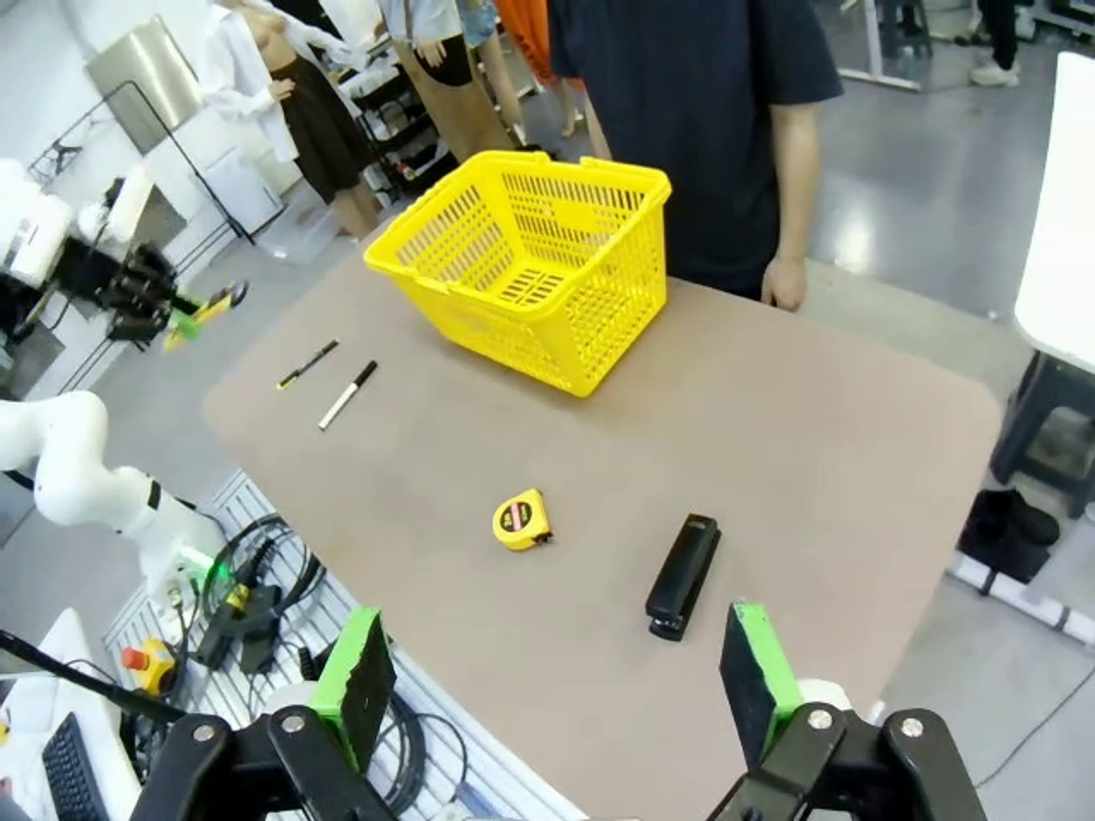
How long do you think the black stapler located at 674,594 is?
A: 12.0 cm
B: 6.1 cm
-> A
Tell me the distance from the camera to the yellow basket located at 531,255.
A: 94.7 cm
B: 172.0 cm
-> A
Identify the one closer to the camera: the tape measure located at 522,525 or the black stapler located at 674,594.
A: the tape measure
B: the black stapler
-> B
